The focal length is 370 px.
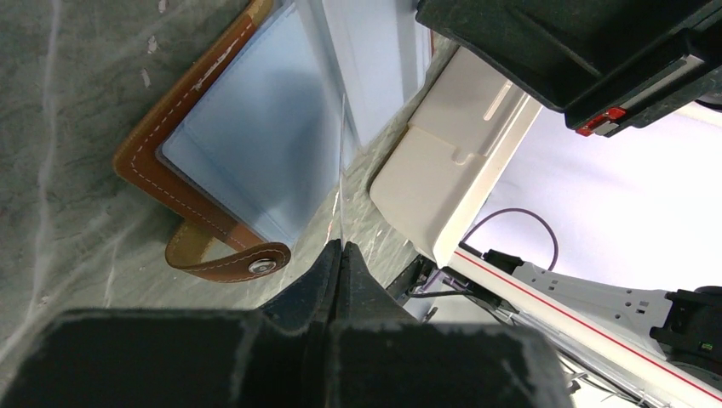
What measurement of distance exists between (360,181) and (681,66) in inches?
6.52

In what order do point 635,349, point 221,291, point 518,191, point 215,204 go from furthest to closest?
point 518,191, point 635,349, point 221,291, point 215,204

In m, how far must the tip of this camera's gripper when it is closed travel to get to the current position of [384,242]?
0.212

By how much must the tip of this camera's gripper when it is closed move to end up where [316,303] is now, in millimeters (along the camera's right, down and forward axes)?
(-4, 5, -65)

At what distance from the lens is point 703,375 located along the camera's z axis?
33.2cm

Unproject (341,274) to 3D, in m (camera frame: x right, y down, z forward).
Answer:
(-0.005, 0.020, 0.105)

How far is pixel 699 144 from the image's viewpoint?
0.611 metres

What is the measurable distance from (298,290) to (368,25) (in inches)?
4.30

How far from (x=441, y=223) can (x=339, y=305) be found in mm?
155

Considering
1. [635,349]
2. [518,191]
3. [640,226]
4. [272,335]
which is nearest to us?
[272,335]

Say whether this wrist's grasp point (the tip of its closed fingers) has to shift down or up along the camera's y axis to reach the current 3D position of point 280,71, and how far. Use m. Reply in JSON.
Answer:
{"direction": "up", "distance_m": 0.062}

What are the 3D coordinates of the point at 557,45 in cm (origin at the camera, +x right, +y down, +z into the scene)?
(8.2, -6.7, 15.1)

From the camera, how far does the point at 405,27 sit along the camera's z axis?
0.165 metres

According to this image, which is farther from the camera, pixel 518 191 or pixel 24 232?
pixel 518 191

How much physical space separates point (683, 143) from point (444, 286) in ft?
1.563

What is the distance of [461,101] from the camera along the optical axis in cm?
24.8

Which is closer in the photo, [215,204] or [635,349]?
[215,204]

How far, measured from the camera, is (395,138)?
257 mm

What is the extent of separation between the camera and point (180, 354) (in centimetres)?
3.2

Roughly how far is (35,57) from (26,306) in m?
0.070

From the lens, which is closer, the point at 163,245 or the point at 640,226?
the point at 163,245

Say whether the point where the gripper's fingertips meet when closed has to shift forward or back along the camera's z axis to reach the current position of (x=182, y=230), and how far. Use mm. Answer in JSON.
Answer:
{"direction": "back", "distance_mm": 22}

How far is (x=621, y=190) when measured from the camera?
0.702 meters

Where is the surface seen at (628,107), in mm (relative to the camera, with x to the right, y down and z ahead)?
(111, -41, 150)

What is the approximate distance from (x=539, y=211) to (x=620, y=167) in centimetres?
17.7

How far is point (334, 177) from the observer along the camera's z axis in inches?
7.43

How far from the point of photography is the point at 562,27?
14.8 cm
